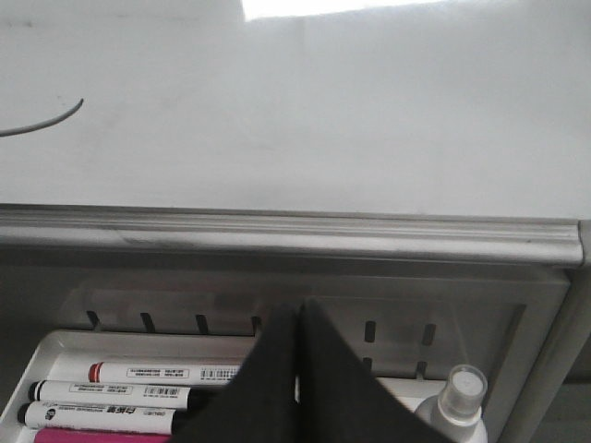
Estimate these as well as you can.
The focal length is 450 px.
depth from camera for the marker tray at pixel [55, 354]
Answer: 32.7 cm
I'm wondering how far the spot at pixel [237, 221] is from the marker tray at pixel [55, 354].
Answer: 21.0 cm
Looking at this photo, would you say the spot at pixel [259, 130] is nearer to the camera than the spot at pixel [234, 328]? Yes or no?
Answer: yes
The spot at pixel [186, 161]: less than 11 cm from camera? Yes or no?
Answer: no
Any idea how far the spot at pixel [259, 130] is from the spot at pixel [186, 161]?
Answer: 3.8 cm
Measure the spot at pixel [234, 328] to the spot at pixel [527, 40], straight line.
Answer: 25.1 cm
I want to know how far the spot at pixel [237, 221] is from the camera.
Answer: 21.1 cm
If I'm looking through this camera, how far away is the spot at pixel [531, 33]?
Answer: 20.6 cm
